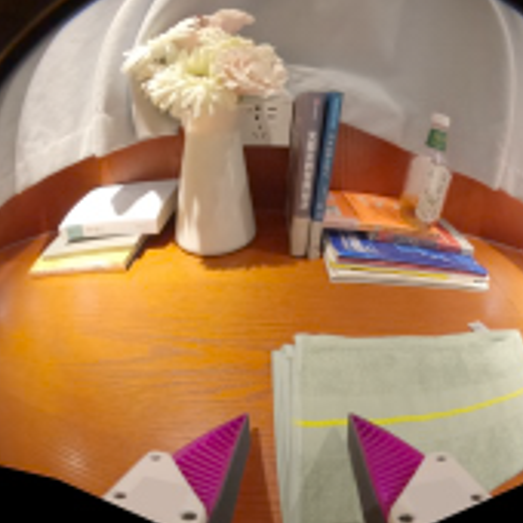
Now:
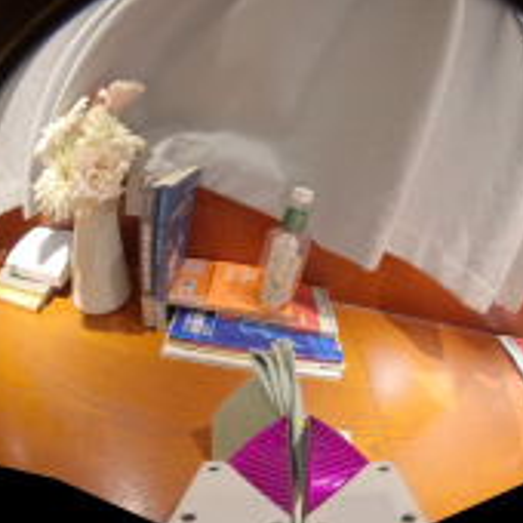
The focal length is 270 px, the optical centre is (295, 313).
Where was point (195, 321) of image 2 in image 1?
[352, 243]
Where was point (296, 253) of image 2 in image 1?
[446, 169]
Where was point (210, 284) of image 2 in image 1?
[354, 208]
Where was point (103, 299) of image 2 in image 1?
[231, 233]
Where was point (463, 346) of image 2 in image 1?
out of view
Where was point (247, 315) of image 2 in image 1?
[403, 233]
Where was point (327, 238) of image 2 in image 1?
[455, 161]
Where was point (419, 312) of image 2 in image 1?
[509, 239]
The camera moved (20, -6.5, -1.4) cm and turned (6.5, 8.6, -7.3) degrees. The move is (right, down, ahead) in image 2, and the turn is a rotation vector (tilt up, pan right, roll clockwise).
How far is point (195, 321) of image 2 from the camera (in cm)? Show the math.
Match in image 1: (352, 243)
Lens distortion: too large to triangulate
Depth by eye ≈ 41.9 cm
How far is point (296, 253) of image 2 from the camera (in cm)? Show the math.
Match in image 1: (446, 169)
Lens distortion: too large to triangulate
Depth by eye ≈ 38.8 cm
